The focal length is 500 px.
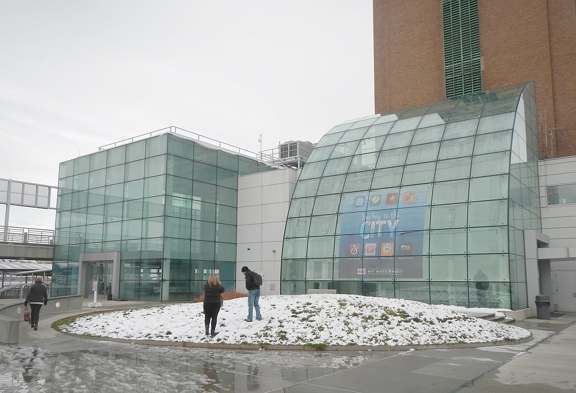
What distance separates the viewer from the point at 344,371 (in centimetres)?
940

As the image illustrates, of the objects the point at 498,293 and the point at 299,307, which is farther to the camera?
the point at 498,293

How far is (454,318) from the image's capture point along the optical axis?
48.2ft

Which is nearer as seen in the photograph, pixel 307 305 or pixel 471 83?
pixel 307 305

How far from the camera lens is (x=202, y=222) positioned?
33094mm

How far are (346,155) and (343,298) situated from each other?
602 inches

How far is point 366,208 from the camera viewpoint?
87.7 ft

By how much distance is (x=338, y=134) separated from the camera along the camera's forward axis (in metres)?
33.1

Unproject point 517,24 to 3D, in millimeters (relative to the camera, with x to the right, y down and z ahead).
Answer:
(16367, -12246, 35344)

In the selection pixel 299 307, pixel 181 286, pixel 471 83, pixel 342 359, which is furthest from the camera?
pixel 471 83

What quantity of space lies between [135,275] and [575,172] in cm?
2643

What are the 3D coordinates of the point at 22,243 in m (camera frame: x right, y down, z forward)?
(-20.05, 3.52, 37.50)

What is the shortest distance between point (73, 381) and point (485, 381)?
23.1 ft

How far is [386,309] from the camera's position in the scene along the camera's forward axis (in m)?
15.0

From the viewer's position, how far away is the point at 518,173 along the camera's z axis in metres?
24.5

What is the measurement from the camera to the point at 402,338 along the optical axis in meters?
12.6

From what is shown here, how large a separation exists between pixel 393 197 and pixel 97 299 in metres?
20.5

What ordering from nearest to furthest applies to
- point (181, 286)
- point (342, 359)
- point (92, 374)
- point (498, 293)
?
point (92, 374), point (342, 359), point (498, 293), point (181, 286)

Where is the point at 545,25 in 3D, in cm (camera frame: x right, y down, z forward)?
(1765, -1171, 3400)

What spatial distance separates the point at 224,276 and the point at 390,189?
13789 millimetres

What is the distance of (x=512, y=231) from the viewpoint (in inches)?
885

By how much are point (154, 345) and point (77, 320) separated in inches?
262
